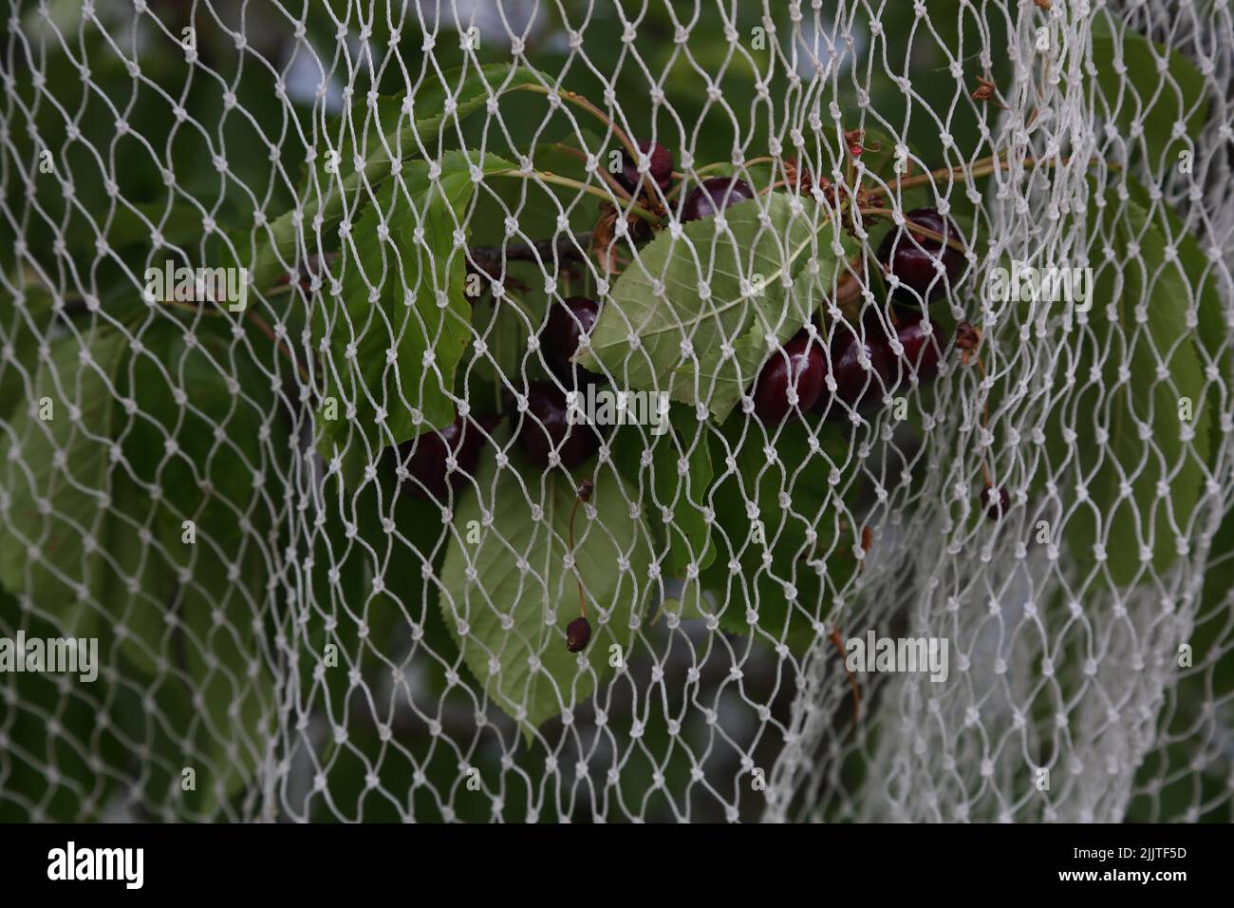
Input: Can you measure the cherry stem at (x=572, y=512) to the green leaf at (x=1131, y=406)? Tell me briefly.
Output: ~0.151 m
Input: Can you measure the cluster of cherries at (x=773, y=385) to the dark red cherry at (x=437, y=454)? Tell me briefly.
Output: ~0.083 m
Input: What's the distance from my viewpoint to the cherry stem at (x=572, y=512)? Tell me briefly.
Output: Approximately 0.410 m.
Input: Give me the longest visible dimension of the dark red cherry at (x=437, y=454). Tell me briefly.
Output: around 0.029 m
Input: Longest visible extent of the cluster of cherries? Tell me briefly.
Output: It comes to about 0.137 m.
